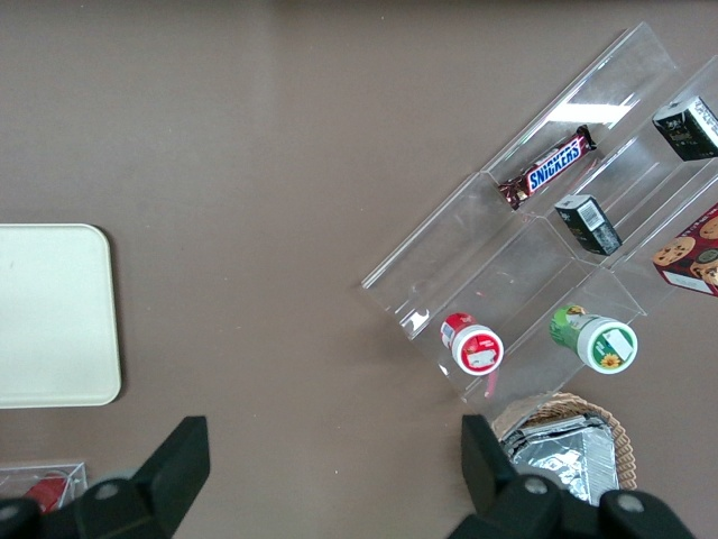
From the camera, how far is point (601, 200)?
614 millimeters
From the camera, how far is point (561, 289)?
630 millimeters
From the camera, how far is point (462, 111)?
597 millimeters
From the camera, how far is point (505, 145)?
606 millimeters
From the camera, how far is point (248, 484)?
653 millimeters
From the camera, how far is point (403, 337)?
633 millimeters
